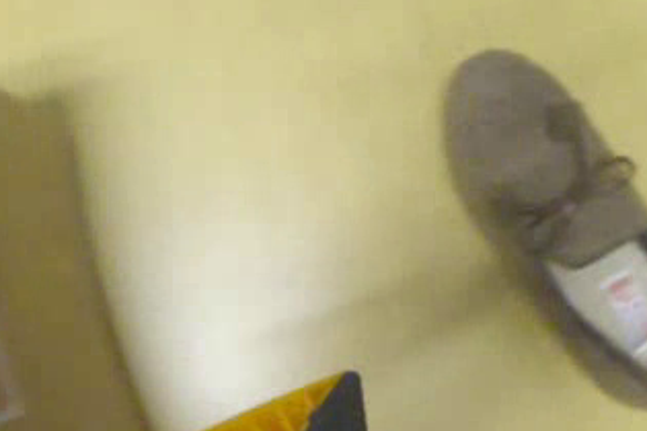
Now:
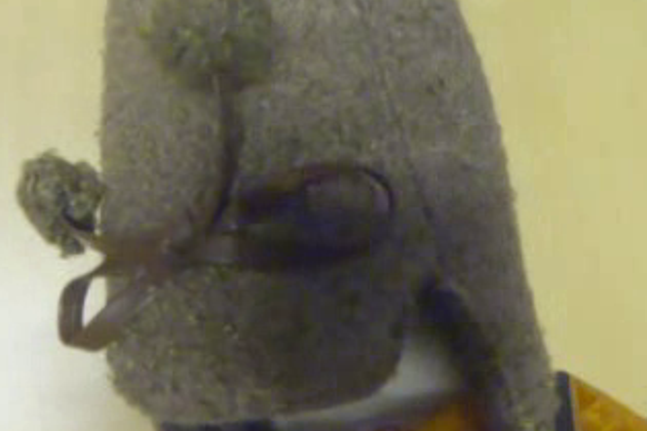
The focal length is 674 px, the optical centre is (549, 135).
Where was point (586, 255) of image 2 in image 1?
out of view
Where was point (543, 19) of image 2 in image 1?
out of view
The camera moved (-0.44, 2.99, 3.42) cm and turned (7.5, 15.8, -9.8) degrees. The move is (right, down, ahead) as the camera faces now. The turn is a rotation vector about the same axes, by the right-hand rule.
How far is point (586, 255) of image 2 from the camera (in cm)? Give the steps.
In image 1: out of view, so can't triangulate
Depth by eye ≈ 42.5 cm
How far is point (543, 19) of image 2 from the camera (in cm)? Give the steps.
In image 1: out of view, so can't triangulate
Depth by eye ≈ 47.7 cm
